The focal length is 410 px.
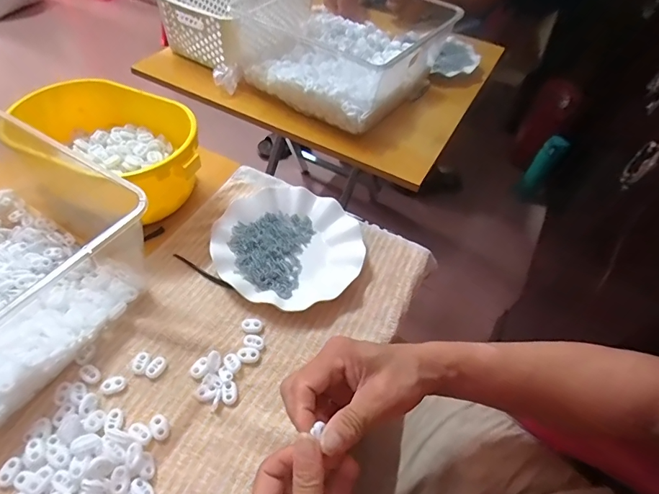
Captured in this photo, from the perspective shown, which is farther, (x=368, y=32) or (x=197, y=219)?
(x=368, y=32)

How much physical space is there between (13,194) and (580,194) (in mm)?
1637

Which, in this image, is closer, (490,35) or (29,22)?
(490,35)

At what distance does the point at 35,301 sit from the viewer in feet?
1.305

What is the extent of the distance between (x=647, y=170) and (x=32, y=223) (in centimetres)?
84.7

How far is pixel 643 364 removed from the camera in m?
0.387

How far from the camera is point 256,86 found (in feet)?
2.427

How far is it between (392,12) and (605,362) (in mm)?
982

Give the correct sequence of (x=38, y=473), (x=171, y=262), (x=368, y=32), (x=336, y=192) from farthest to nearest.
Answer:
(x=336, y=192) → (x=368, y=32) → (x=171, y=262) → (x=38, y=473)

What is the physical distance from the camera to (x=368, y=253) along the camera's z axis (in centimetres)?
51.6

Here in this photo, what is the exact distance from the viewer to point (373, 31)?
0.799m

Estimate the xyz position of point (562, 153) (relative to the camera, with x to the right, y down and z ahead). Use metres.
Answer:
(0.726, -0.295, 1.370)

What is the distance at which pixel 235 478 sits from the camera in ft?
1.124

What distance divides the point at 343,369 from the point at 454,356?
0.342 feet

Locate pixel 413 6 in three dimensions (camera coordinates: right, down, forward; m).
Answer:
(0.201, -0.594, 1.029)

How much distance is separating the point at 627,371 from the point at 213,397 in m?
0.365

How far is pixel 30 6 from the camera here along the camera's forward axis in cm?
193.7

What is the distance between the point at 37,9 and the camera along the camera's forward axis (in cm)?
195.4

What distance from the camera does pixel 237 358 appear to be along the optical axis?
40.4 cm

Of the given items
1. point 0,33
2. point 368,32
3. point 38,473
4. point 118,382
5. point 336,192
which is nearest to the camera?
point 38,473

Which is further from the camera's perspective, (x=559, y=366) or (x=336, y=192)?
(x=336, y=192)

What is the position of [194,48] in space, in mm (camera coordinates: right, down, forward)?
(-267, -389, 773)

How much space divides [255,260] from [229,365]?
12.9cm
